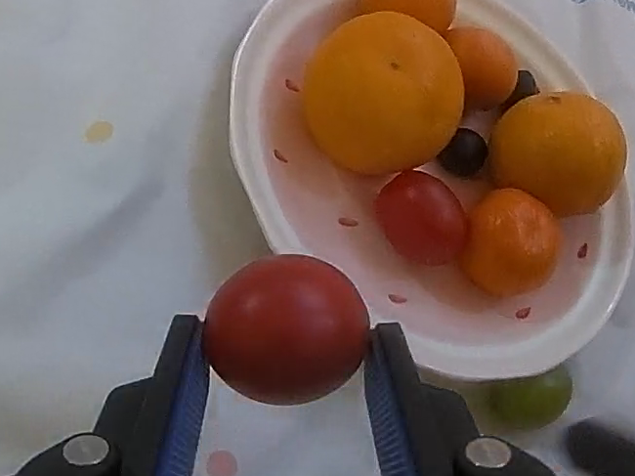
From the camera's view, to catch the green fruit @ (527, 403) before it topples sideways into the red tomato @ (288, 319), put the support on its left or right side?
Options: right | left
left
If I tell a helper to swap the green fruit @ (527, 403) with the red tomato @ (288, 319), in which direction would they carry the red tomato @ (288, 319) across the image, left or right?
Options: left | right
right
Would a depth camera at this viewpoint give the red tomato @ (288, 319) a greater depth reading than the green fruit @ (527, 403)?
Options: yes | no
no
